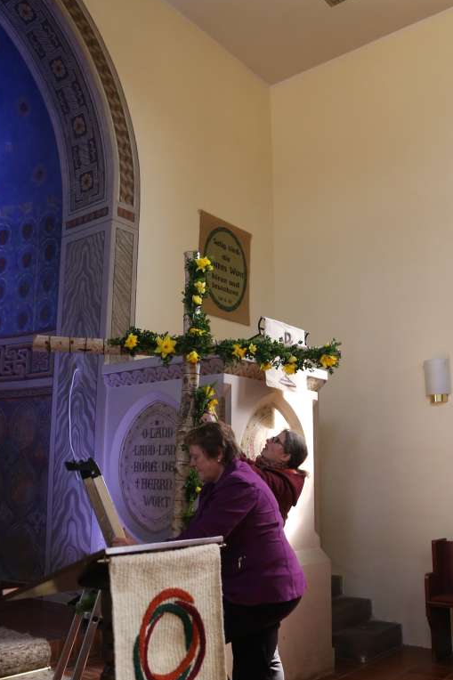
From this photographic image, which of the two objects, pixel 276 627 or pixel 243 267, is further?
pixel 243 267

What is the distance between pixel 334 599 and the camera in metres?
6.49

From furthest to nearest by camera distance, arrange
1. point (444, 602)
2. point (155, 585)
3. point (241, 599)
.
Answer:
point (444, 602)
point (241, 599)
point (155, 585)

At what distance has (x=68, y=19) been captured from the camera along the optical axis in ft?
19.5

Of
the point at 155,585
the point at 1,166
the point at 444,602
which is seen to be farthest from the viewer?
the point at 1,166

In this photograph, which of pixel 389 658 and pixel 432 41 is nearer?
pixel 389 658

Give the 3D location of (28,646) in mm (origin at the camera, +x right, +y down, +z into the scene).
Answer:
(-1118, 1734, 3818)

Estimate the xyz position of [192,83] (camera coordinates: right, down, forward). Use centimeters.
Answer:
(-37, -278, 732)

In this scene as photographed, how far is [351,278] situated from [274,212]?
1.44 metres

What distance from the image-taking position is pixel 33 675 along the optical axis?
12.3ft

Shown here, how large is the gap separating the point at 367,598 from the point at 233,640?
3.96 meters

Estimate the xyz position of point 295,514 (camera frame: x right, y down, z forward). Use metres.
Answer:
(0.52, 1.31, 5.09)

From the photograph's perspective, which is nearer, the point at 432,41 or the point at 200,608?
the point at 200,608

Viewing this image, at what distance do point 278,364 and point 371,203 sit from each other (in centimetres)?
334

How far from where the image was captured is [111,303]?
5.83 m

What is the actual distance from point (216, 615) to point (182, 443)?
1.75 m

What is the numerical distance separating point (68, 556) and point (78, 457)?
2.63ft

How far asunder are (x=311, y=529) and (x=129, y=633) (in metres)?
3.35

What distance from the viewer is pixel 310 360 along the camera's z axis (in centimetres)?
475

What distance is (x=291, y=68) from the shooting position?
8248mm

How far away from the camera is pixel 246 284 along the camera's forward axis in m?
7.62

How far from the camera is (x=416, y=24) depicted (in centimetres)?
737

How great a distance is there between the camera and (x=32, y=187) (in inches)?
270
